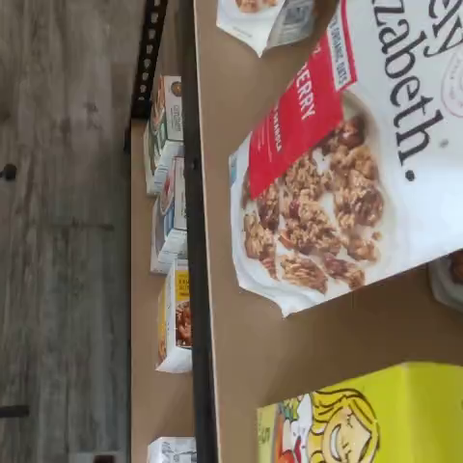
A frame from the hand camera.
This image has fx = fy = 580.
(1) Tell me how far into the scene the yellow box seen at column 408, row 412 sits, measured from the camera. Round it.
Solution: 20 centimeters
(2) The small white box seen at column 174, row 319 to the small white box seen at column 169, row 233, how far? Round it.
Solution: 14 centimeters
